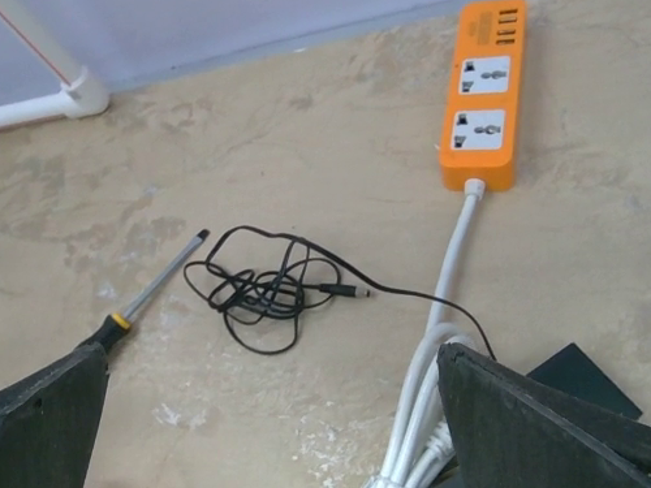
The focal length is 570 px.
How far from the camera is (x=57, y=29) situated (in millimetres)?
576

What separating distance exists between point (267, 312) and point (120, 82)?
14.07 inches

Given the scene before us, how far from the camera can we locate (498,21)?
43.9 centimetres

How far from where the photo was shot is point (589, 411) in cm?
9.4

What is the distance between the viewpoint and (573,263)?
1.216 feet

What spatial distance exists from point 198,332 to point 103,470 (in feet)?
0.394

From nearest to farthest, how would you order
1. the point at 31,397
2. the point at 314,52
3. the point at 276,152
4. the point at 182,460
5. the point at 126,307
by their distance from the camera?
1. the point at 31,397
2. the point at 182,460
3. the point at 126,307
4. the point at 276,152
5. the point at 314,52

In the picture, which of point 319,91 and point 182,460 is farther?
point 319,91

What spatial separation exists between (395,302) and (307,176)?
13.5cm

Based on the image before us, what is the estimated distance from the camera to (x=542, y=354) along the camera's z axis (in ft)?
1.150

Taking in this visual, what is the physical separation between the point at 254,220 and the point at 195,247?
0.178ft

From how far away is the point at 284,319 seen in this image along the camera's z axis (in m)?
0.409

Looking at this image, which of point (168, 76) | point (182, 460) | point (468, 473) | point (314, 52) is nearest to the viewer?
point (468, 473)

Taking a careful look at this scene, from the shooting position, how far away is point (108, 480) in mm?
391

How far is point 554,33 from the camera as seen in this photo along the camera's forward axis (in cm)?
46.0

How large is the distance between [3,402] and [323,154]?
15.65 inches

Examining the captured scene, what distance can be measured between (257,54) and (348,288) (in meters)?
0.293

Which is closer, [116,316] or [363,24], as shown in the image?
[116,316]

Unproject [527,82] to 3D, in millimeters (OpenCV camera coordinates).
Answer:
(154, -123, 445)

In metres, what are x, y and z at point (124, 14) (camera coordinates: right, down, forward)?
(-0.205, -0.234, 0.561)

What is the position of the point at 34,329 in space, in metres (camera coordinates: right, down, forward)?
(-0.256, 0.075, 0.476)

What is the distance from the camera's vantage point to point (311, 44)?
538mm

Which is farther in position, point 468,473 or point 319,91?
point 319,91
